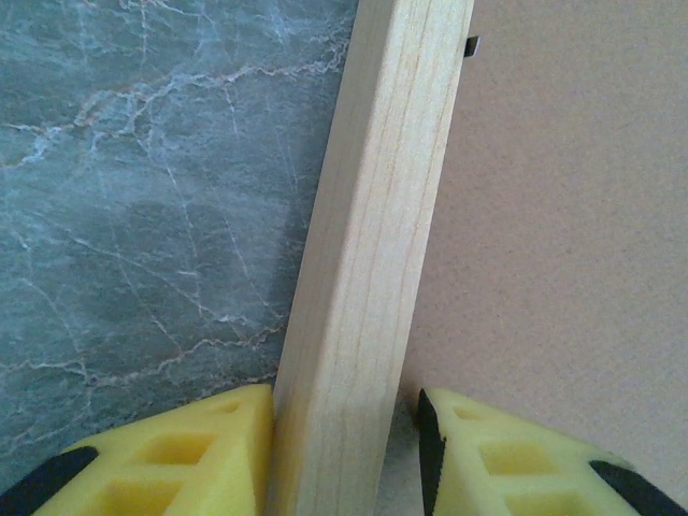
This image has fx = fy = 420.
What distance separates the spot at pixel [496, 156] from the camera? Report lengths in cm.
About 12.5 centimeters.

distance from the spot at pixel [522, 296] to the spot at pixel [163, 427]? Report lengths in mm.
About 104 millimeters.

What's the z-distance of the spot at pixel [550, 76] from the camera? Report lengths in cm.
About 13.3 centimeters.

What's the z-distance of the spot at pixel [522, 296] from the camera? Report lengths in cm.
About 12.8 centimeters.

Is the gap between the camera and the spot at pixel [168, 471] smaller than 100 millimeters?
Yes.

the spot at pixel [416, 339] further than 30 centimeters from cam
No.

